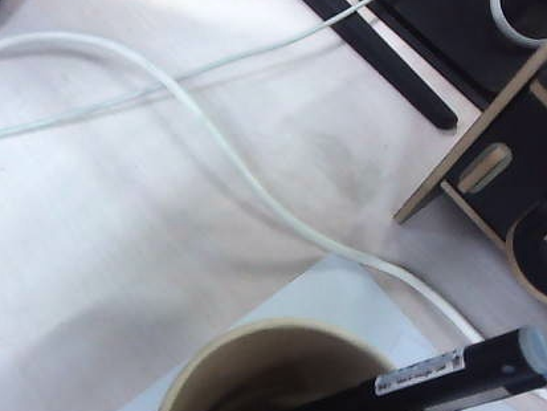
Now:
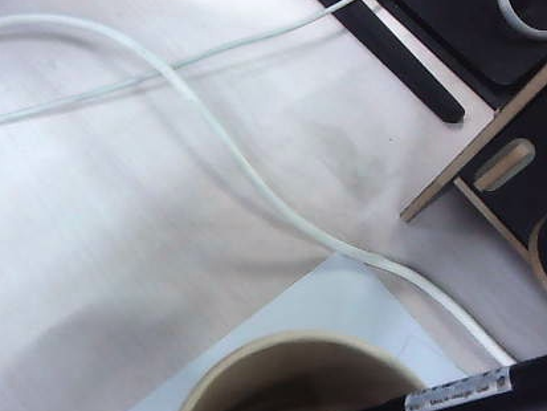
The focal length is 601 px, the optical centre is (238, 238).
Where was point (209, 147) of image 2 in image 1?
[212, 154]
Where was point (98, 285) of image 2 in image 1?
[106, 283]
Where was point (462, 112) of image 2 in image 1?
[455, 118]
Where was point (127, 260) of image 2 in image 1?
[133, 260]
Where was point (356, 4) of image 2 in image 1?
[354, 17]
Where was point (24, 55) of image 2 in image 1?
[39, 70]
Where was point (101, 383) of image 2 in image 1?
[108, 374]
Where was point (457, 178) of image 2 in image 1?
[443, 180]
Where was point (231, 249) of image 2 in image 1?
[231, 250]
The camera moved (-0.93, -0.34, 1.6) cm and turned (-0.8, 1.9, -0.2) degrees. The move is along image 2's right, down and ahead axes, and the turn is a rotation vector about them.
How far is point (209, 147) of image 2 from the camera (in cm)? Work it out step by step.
Same point in image 1: (212, 154)
Lens distortion: small
With the camera's turn undone = (212, 154) rotated by (0.8, -1.9, 0.2) degrees = (192, 145)
Disparity in x = 192 − 209 = -17 px
Pixels from centre = 192 − 238 = -46 px
Depth = (focal length × move right − pixels from centre × move ahead) / disparity = (601 × (-0.93) − (-46) × 1.6) / (-17) = (-558.93 − (-73.6)) / (-17) = -485.33 / (-17) = 28.5 cm
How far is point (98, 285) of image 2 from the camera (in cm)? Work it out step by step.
Same point in image 1: (106, 283)
Lens distortion: small
With the camera's turn undone = (106, 283) rotated by (0.8, -1.9, 0.2) degrees = (85, 274)
Disparity in x = 85 − 98 = -13 px
Pixels from centre = 85 − 238 = -153 px
Depth = (focal length × move right − pixels from centre × move ahead) / disparity = (601 × (-0.93) − (-153) × 1.6) / (-13) = (-558.93 − (-244.8)) / (-13) = -314.13 / (-13) = 24.2 cm
